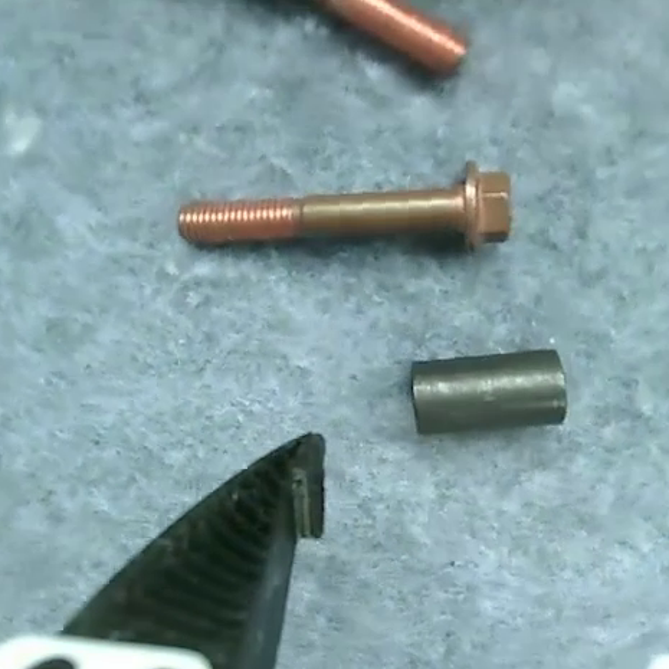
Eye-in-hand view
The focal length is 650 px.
the dark sleeve at (491, 390) tip-to-tip length (centimetres) = 3.4
true width of the dark sleeve at (491, 390) (centimetres) = 1.7
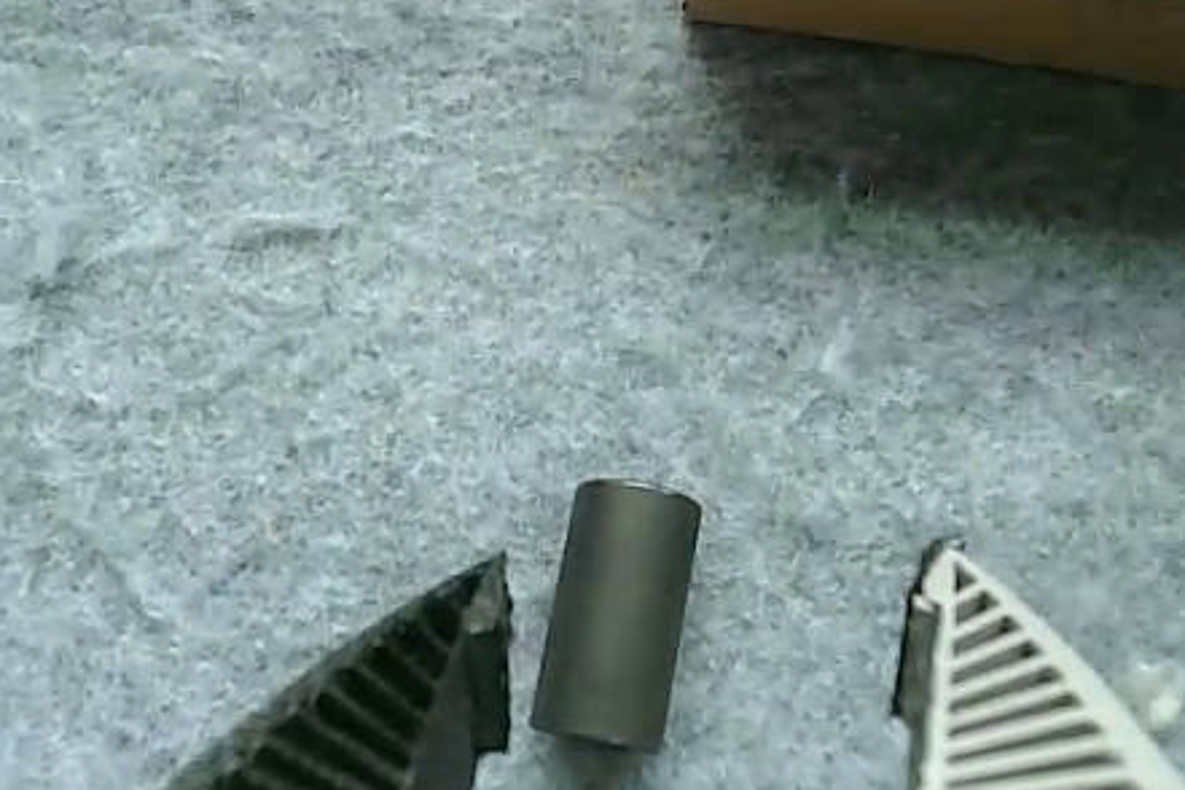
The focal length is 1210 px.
the loose black sleeve at (611, 613) tip-to-tip length (centimetres) = 3.4
true width of the loose black sleeve at (611, 613) (centimetres) = 1.7
